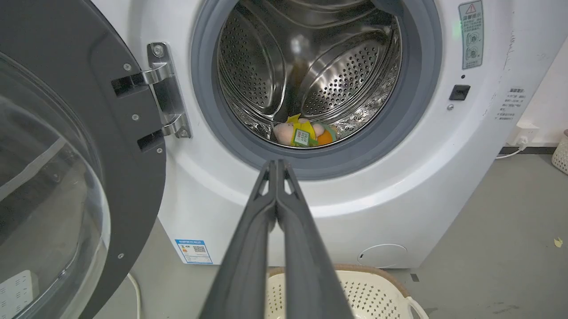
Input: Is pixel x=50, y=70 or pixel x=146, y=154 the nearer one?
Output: pixel x=50, y=70
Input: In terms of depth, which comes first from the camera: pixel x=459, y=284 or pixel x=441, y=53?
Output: pixel x=441, y=53
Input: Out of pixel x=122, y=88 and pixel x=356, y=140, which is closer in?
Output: pixel x=122, y=88
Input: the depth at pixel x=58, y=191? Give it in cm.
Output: ~22.1 cm
